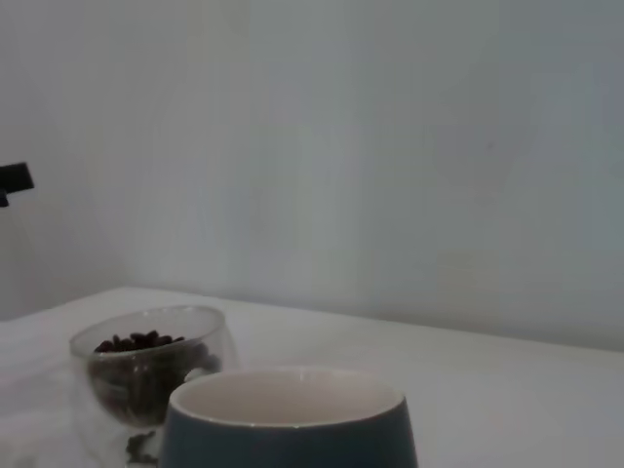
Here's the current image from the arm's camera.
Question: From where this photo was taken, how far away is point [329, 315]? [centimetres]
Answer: 59.9 centimetres

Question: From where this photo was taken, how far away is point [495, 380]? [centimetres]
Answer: 44.7 centimetres

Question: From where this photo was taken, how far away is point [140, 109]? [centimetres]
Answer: 67.6 centimetres

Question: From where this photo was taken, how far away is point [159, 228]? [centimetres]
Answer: 70.6 centimetres

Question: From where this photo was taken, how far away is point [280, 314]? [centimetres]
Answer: 61.9 centimetres

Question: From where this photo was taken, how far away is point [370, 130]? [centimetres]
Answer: 54.0 centimetres

